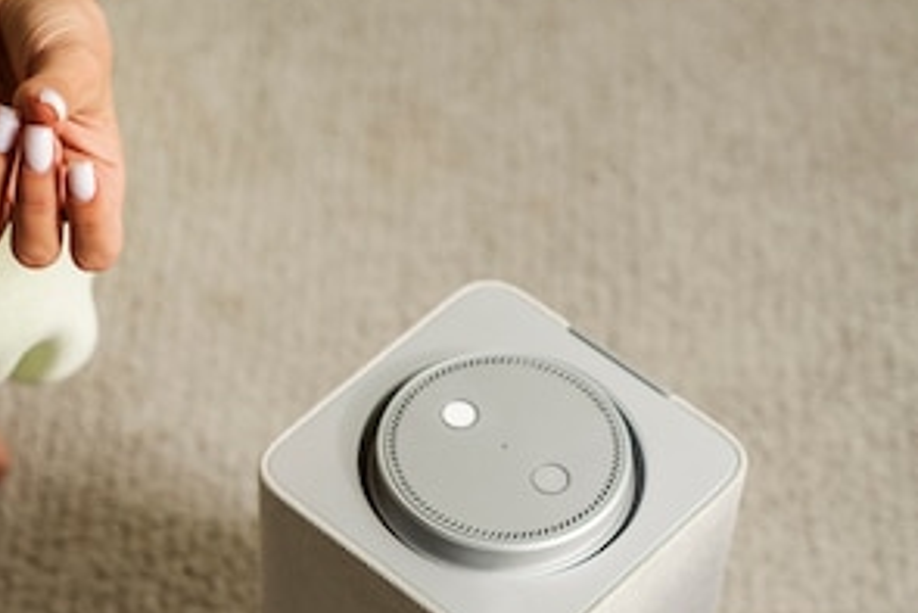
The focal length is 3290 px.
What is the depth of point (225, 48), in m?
1.79
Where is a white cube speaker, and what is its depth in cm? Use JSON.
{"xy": [487, 608], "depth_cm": 127.5}
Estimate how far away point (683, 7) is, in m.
1.81
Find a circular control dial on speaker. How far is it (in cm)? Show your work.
Position in the image: (502, 462)
Endpoints: (371, 449), (636, 474)
Size in the image = √((636 − 371)² + (474 − 449)²) = 266 px
Physical size ≈ 10.5 cm
Distance = focal length × physical size / size in the image = 3290 × 10.5 / 266 = 129.9 cm
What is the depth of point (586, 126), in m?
1.75
